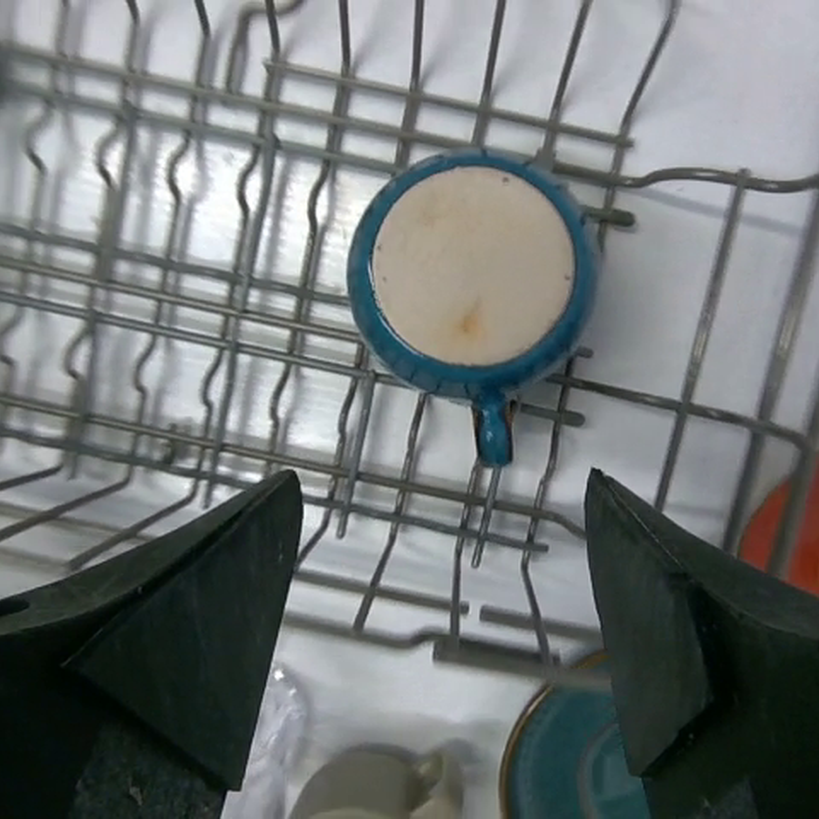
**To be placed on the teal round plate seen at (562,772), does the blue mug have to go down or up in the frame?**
down

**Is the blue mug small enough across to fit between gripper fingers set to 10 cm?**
yes

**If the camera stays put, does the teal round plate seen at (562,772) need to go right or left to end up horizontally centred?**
left

